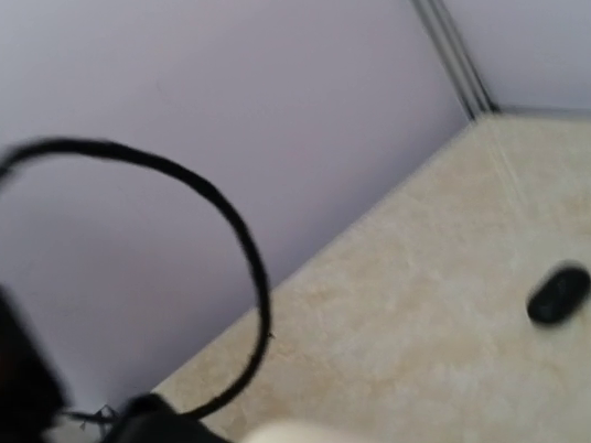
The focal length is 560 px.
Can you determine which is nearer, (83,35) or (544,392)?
(544,392)

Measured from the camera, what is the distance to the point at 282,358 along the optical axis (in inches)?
24.29

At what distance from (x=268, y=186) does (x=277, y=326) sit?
20.6 cm

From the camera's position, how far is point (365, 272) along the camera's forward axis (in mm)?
672

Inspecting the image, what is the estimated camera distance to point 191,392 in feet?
2.154

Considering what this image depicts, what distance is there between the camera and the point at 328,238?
2.750ft

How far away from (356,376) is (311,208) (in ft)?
1.100

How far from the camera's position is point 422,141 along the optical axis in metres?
0.881

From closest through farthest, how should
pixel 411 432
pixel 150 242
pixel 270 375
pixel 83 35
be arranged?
pixel 411 432
pixel 270 375
pixel 83 35
pixel 150 242

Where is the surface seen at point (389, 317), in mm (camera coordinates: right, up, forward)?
(98, -100, 575)

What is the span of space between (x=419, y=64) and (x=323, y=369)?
520mm

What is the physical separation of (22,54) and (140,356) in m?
0.422

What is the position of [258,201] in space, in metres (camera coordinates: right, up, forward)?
(-0.051, 0.028, 0.781)

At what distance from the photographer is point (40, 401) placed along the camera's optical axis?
155 millimetres

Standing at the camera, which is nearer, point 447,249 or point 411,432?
point 411,432

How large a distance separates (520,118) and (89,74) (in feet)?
1.948

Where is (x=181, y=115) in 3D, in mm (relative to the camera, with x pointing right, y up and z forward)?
(-148, 138, 715)

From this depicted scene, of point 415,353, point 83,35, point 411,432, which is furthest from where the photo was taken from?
point 83,35

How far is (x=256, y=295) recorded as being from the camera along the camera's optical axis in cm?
80.6

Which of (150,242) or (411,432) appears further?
(150,242)

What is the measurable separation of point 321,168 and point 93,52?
352 millimetres

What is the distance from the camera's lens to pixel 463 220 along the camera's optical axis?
25.41 inches

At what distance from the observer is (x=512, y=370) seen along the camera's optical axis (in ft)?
1.414
